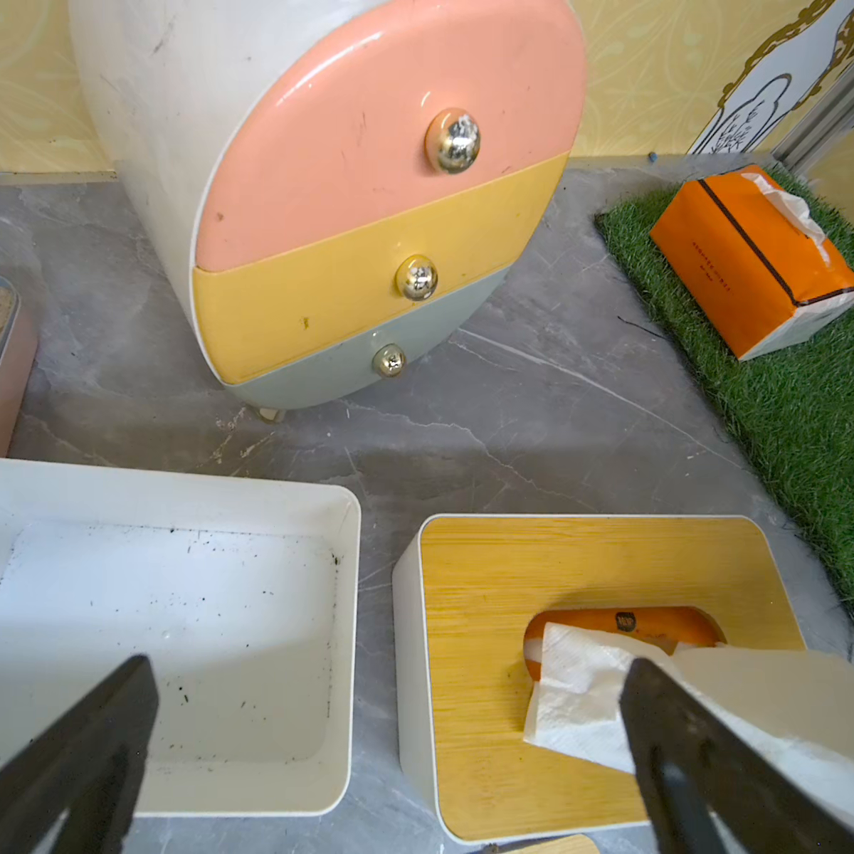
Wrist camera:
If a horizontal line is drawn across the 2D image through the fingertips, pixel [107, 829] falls below it.
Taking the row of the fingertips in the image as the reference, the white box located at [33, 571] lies above it.
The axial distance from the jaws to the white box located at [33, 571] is 16 centimetres.
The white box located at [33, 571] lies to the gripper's left.
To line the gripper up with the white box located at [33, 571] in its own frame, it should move 21 centimetres to the left and 12 centimetres down.
